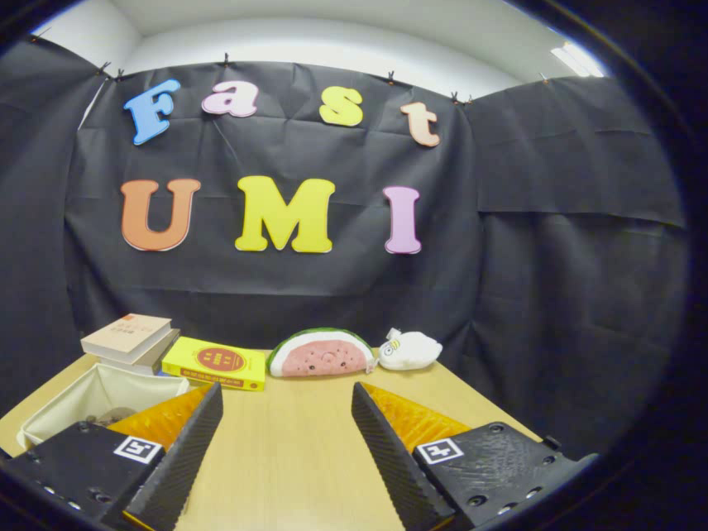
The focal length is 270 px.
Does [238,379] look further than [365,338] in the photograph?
No

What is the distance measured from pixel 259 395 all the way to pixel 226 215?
2.333 ft

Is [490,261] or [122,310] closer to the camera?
[122,310]

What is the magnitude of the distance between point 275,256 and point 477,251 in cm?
93.2

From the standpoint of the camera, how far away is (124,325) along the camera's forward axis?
0.54m

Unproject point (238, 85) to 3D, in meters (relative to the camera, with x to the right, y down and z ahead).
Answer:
(-0.452, -0.944, 0.844)

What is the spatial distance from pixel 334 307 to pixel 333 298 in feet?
0.14

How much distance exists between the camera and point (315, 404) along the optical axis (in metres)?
0.53

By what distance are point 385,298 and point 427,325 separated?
270 millimetres

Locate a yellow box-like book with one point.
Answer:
(216, 364)

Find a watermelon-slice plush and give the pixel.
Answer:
(322, 354)

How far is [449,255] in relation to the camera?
1162 mm

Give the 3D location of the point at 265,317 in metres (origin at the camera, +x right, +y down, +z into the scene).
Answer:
(-0.322, 0.220, 0.927)

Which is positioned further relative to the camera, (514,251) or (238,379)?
(514,251)

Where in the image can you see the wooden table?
[290, 471]

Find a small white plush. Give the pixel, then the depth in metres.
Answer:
(412,350), 0.740 metres

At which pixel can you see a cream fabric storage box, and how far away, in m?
(92, 397), 0.226 m

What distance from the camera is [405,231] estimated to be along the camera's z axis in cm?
107.9

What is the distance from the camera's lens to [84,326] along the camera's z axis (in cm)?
63.6

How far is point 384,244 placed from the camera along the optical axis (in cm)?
105.8

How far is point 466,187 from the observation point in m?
1.18

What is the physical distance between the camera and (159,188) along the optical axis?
779mm
